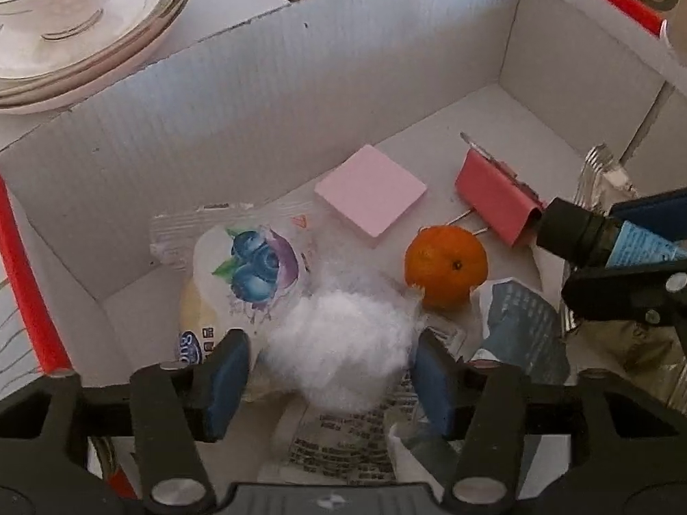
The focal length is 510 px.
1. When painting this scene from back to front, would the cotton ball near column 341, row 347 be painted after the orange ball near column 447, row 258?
Yes
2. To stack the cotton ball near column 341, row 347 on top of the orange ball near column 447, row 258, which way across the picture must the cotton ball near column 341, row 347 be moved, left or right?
Right
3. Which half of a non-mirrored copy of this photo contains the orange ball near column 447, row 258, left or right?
Right
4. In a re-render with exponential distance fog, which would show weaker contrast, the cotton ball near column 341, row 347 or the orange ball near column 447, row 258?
The orange ball
